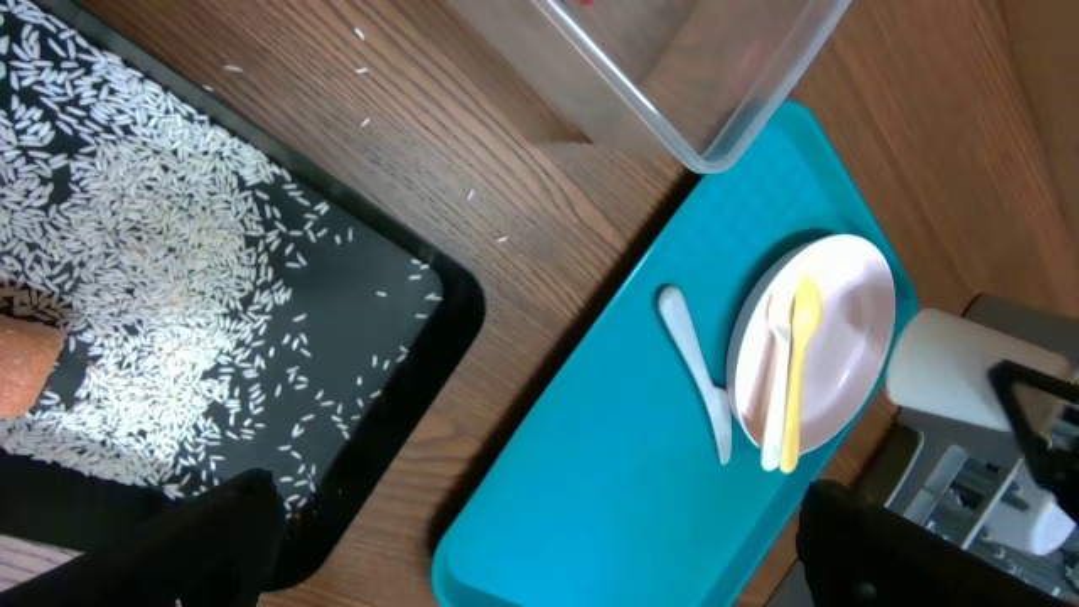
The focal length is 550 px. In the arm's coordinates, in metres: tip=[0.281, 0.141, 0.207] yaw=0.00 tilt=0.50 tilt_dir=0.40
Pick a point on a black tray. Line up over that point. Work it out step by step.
Black tray: pixel (73, 511)
Going straight down, the gripper lands at: (352, 268)
Offset right in the image: about -0.127 m
Offset up in the image: about -0.094 m
Image right, in the arm's axes = (cos(yaw), sin(yaw)) = (cos(0.00), sin(0.00)) = (1.000, 0.000)
Image up, in the arm's axes = (-sin(yaw), cos(yaw)) = (0.000, 1.000)
Move = offset right * image right + offset up * image up = -0.127 * (1.000, 0.000) + (-0.094) * (0.000, 1.000) = (-0.127, -0.094) m
Target = tip + move = (0.281, 0.141) + (-0.127, -0.094) = (0.154, 0.047) m
Length of the move = sqrt((-0.127)^2 + (-0.094)^2) = 0.158 m
Lined up before the move (within 0.02 m)? 0.158 >= 0.02, so no
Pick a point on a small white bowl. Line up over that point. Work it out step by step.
Small white bowl: pixel (840, 260)
Going straight down, the gripper lands at: (352, 268)
Offset right in the image: about 0.365 m
Offset up in the image: about -0.021 m
Image right, in the arm's axes = (cos(yaw), sin(yaw)) = (cos(0.00), sin(0.00)) = (1.000, 0.000)
Image up, in the arm's axes = (-sin(yaw), cos(yaw)) = (0.000, 1.000)
Move = offset right * image right + offset up * image up = 0.365 * (1.000, 0.000) + (-0.021) * (0.000, 1.000) = (0.365, -0.021) m
Target = tip + move = (0.281, 0.141) + (0.365, -0.021) = (0.646, 0.120) m
Length of the move = sqrt(0.365^2 + (-0.021)^2) = 0.366 m
Lined up before the move (within 0.02 m)? 0.366 >= 0.02, so no
